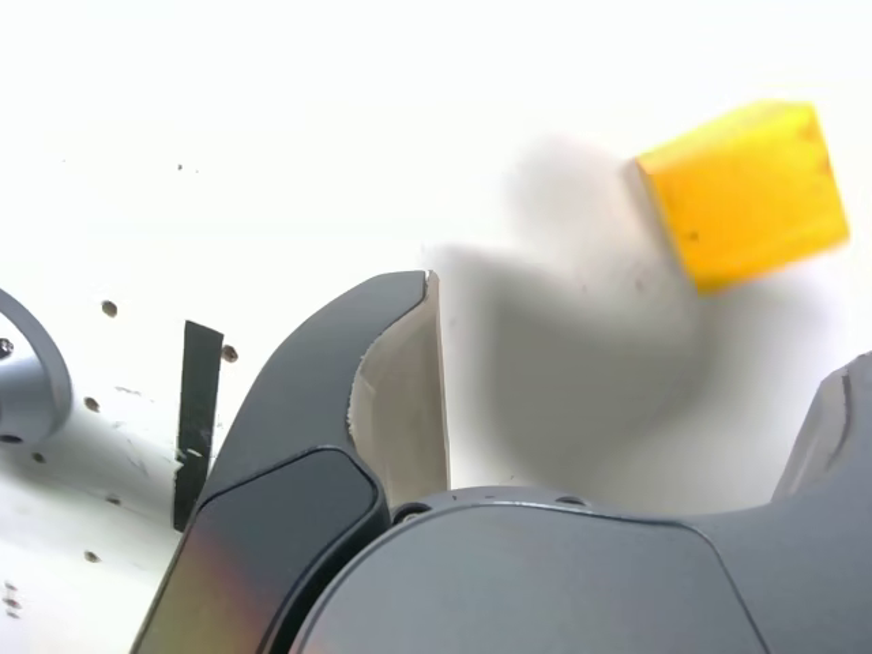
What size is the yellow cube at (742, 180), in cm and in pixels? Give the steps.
Physical size ≈ 4.9 cm
Endpoints: (718, 119), (776, 266)
Apparent size = √((776 - 718)² + (266 - 119)²) = 158 px
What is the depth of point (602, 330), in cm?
21.1
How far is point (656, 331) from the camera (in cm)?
20.6
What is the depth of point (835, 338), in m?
0.193
